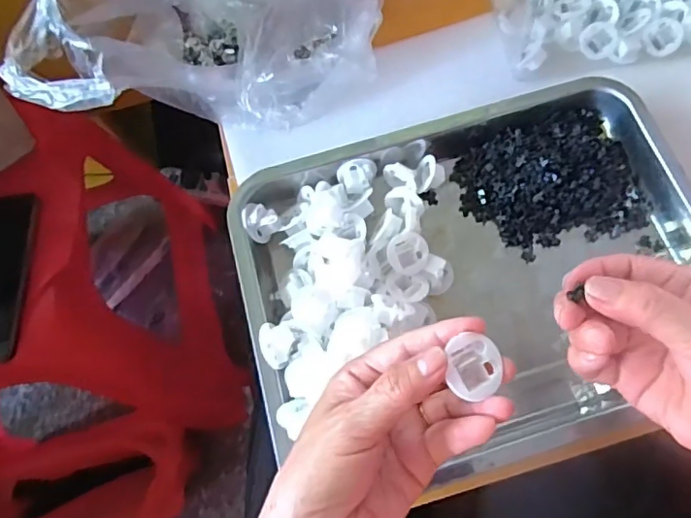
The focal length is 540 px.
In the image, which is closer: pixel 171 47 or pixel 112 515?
pixel 171 47

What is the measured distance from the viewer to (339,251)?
1.444 feet

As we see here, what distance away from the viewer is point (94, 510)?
992 millimetres

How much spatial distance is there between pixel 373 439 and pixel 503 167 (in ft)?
0.917

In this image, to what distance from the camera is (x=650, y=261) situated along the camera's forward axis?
0.283m

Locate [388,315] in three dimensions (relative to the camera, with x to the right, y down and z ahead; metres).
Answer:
(0.034, 0.042, 0.411)

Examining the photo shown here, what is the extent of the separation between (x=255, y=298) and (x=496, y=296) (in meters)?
0.198

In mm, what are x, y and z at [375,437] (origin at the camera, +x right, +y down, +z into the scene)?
(16, 89, 278)

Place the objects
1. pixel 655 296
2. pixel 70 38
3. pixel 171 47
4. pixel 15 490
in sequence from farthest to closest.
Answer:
pixel 15 490
pixel 171 47
pixel 70 38
pixel 655 296

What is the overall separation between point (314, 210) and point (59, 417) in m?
1.063

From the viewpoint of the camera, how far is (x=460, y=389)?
11.06 inches

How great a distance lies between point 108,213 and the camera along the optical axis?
1286 mm

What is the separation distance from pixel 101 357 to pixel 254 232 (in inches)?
12.96

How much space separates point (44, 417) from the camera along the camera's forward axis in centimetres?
124.5

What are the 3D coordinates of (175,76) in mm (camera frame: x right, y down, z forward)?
(-143, -156, 457)

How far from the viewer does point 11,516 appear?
113.8 cm

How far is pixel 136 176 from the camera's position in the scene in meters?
0.959

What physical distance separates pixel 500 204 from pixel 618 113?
13.5 centimetres

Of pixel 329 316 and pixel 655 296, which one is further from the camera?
pixel 329 316

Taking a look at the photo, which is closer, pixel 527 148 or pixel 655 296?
pixel 655 296

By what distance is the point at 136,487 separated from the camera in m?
1.044

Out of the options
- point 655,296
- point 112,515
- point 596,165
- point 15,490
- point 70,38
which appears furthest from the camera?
point 15,490

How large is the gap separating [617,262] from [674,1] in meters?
0.367
